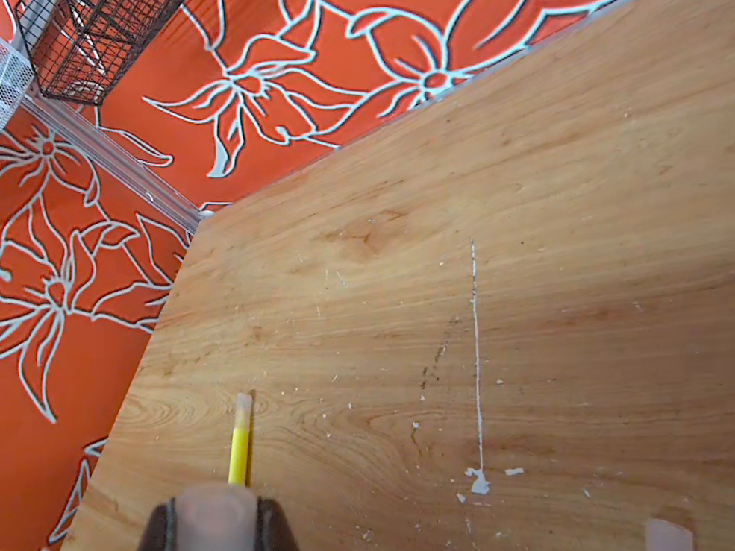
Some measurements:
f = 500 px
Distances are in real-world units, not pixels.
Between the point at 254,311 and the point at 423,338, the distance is 24.6 cm.
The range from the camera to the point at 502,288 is 39.7 cm.
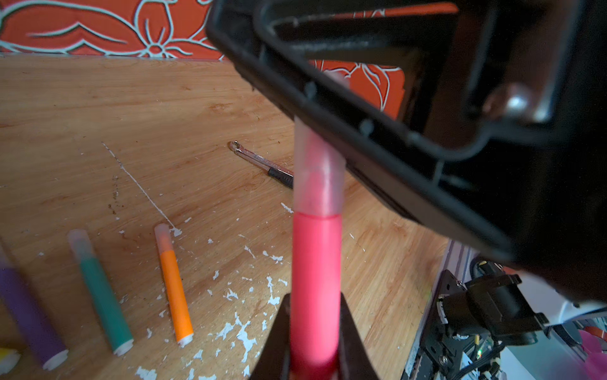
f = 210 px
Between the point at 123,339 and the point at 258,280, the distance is 14.4 cm.
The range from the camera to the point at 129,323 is 22.1 cm.
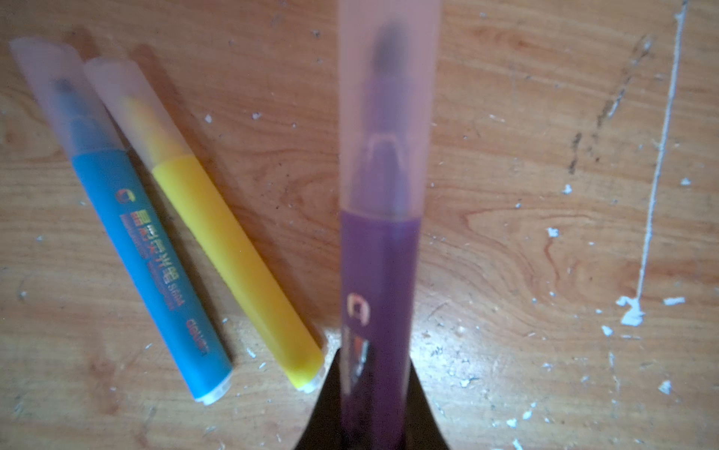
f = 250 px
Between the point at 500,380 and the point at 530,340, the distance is 2.3 cm.
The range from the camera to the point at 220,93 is 9.8 cm.
